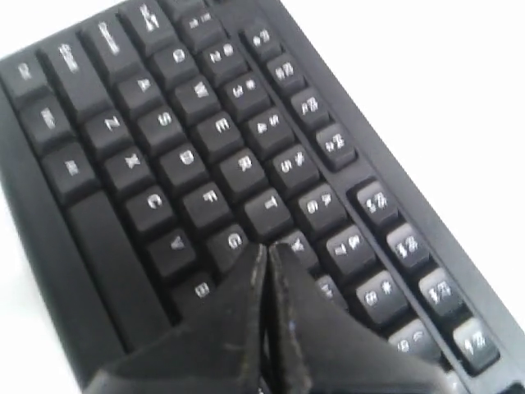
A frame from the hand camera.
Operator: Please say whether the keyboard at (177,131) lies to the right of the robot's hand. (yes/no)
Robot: No.
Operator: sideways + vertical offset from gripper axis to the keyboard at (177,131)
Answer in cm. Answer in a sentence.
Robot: In gripper coordinates, pointing the fingers straight at the keyboard at (177,131) calls for a shift of 3.5 centimetres left and 3.5 centimetres up.
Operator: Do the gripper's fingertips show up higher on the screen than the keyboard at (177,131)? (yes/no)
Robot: No.
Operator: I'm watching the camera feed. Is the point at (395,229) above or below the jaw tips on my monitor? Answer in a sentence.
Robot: In the photo, the point at (395,229) is above the jaw tips.
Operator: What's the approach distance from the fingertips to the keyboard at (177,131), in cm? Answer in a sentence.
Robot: Projected onto the approach axis, the distance from the fingertips to the keyboard at (177,131) comes to 5.8 centimetres.
